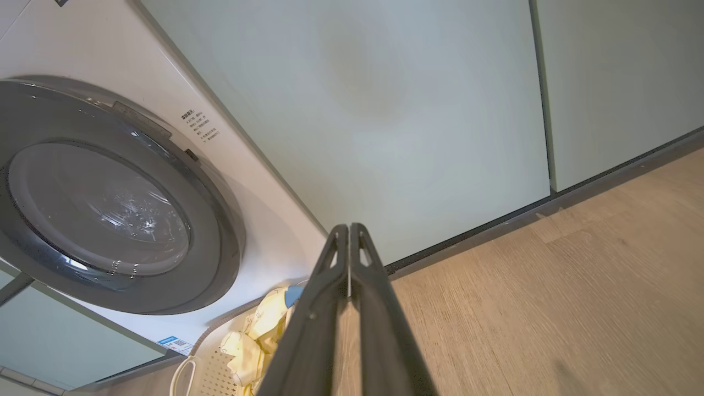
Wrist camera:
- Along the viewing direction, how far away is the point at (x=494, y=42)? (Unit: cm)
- 35.2 centimetres
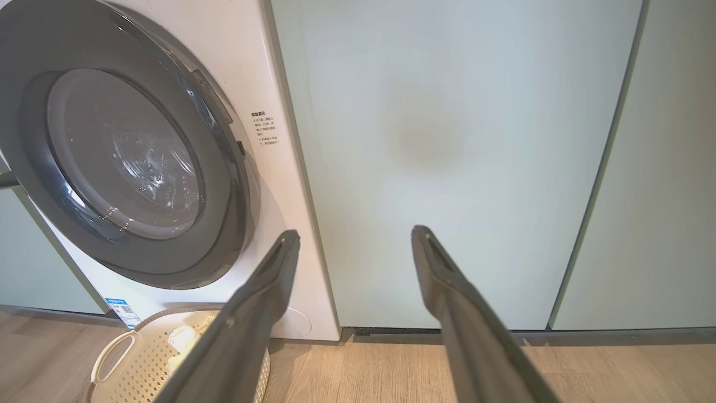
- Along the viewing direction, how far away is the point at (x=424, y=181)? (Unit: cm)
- 39.9 centimetres
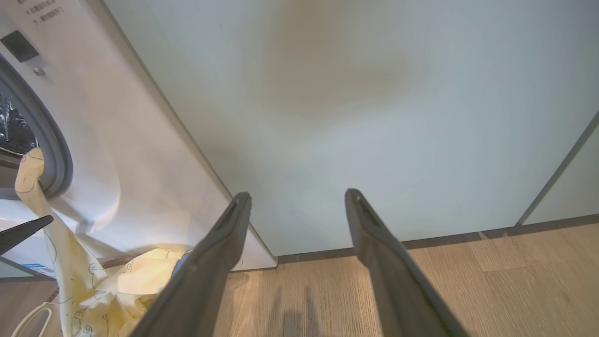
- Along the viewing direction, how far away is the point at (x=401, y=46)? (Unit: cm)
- 17.4 centimetres
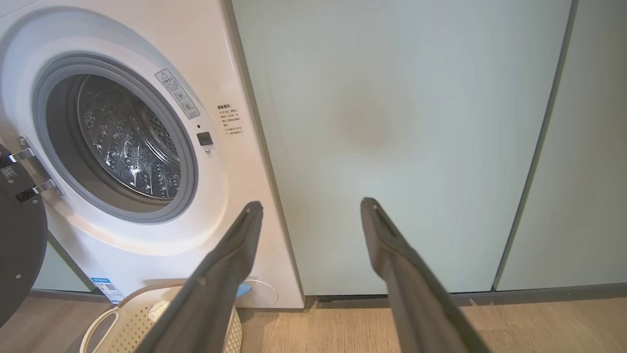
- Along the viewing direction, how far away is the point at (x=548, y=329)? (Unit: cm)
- 48.5 centimetres
